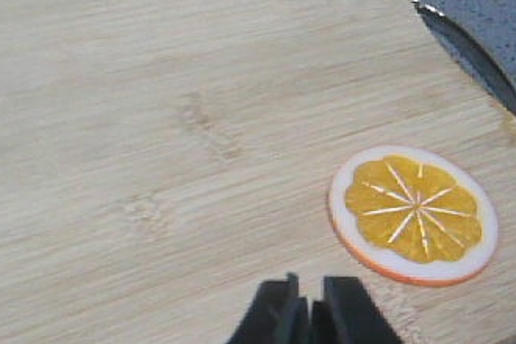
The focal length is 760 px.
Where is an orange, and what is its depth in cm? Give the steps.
Pixel: (407, 210)
Edges: (330, 188), (495, 243)
Apparent size = √((495 − 330)² + (243 − 188)²) = 174 px
Real size ≈ 5.8 cm
Depth = focal length × real size / apparent size = 760 × 5.8 / 174 = 25.3 cm
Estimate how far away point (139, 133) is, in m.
0.267
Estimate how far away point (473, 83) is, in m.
0.314
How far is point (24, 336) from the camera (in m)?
0.212
